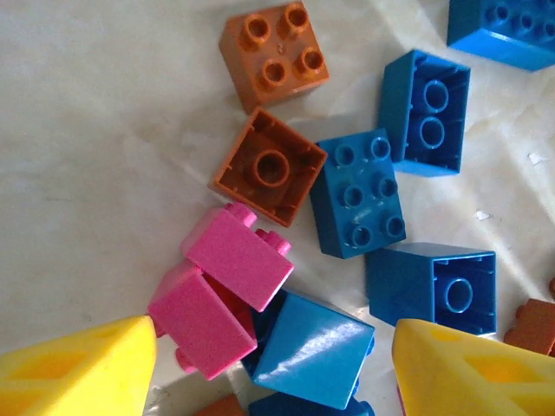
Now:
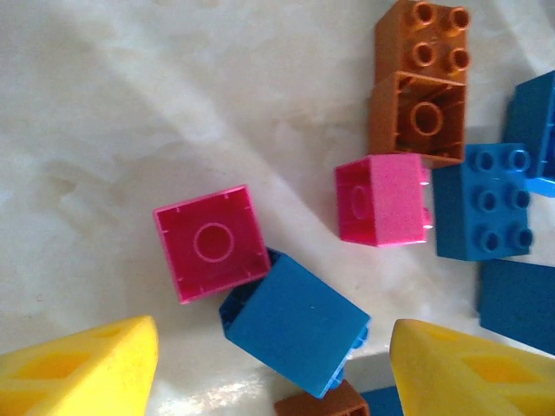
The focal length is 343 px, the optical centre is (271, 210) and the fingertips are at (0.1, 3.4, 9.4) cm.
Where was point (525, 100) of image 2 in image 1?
[391, 83]
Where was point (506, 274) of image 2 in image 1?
[387, 261]
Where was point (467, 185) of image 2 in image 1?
[332, 184]
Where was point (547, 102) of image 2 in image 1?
[408, 85]
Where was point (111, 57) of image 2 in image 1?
out of view
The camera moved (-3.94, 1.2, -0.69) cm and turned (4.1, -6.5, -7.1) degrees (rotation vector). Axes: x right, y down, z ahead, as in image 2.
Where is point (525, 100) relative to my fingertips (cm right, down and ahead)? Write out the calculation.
Match in image 1: (391, 83)
Lens distortion: small
With the camera's turn undone = (391, 83) rotated by (-4.1, 6.5, 7.1) degrees = (447, 123)
Parallax in x = 447 - 525 = -78 px
Pixels from centre = 447 - 271 = 176 px
Depth = (focal length * move right - pixels from centre * move ahead) / parallax = (343 * (-3.94) - 176 * (-0.69)) / (-78) = (-1351.42 - (-121.44)) / (-78) = -1229.98 / (-78) = 15.8 cm
Right of the camera ≈ 11.9 cm
Down from the camera ≈ -5.2 cm
From the fingertips = (right, down, depth) - fingertips = (11.9, -5.2, 15.8) - (0.1, 3.4, 9.4) = (11.8, -8.6, 6.4) cm
If I closed now, would that point be between the fingertips? no
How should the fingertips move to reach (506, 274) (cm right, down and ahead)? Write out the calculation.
Match in image 1: (387, 261)
Lens distortion: small
With the camera's turn undone = (387, 261) rotated by (-4.1, 6.5, 7.1) degrees = (425, 307)
Parallax in x = 425 - 506 = -81 px
Pixels from centre = 425 - 271 = 154 px
Depth = (focal length * move right - pixels from centre * move ahead) / parallax = (343 * (-3.94) - 154 * (-0.69)) / (-81) = (-1351.42 - (-106.26)) / (-81) = -1245.16 / (-81) = 15.4 cm
Right of the camera ≈ 10.8 cm
Down from the camera ≈ 2.9 cm
From the fingertips = (right, down, depth) - fingertips = (10.8, 2.9, 15.4) - (0.1, 3.4, 9.4) = (10.7, -0.5, 6.0) cm
If I closed now, would that point be between the fingertips? no
